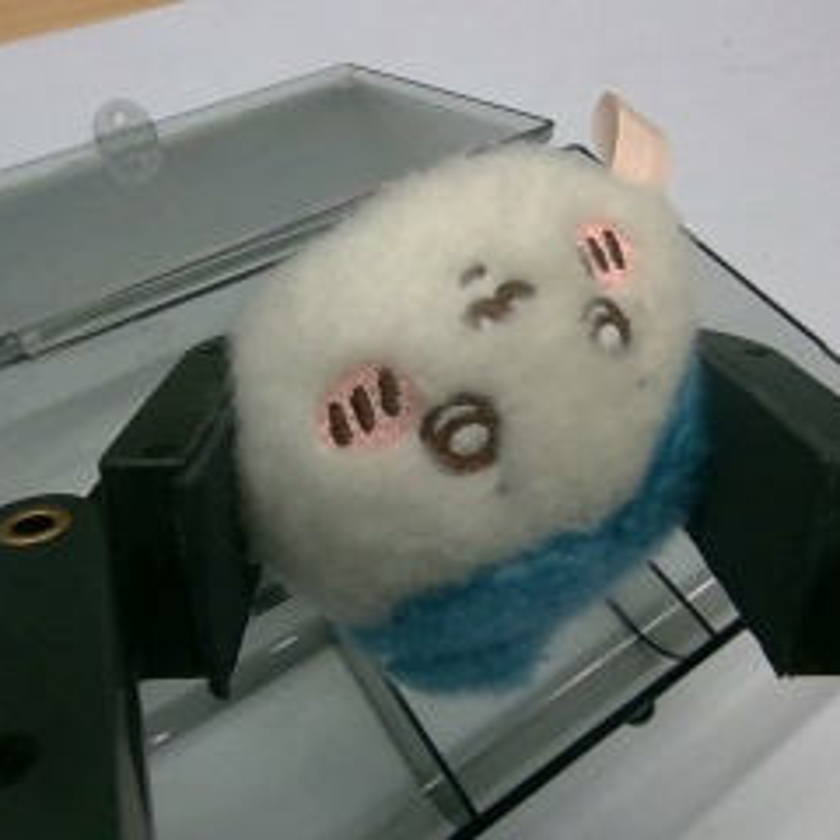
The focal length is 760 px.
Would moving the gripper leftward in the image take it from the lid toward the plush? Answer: No.
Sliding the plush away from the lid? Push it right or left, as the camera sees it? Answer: Right.
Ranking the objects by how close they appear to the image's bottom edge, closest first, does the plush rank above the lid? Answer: Yes.
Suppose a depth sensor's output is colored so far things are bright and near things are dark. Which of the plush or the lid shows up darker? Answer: The plush.
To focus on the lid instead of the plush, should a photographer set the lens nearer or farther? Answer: Farther.
